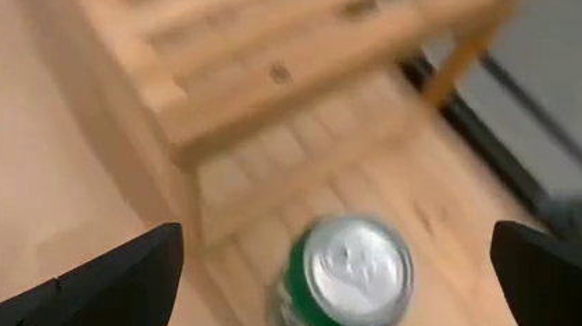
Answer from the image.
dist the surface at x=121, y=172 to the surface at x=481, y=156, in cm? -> 30.0 cm
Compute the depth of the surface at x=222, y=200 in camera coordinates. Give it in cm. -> 34.5 cm
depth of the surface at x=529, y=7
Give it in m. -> 1.750 m
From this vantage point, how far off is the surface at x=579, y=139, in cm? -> 148.3 cm
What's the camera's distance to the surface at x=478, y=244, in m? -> 0.358 m
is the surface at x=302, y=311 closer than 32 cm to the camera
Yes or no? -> Yes
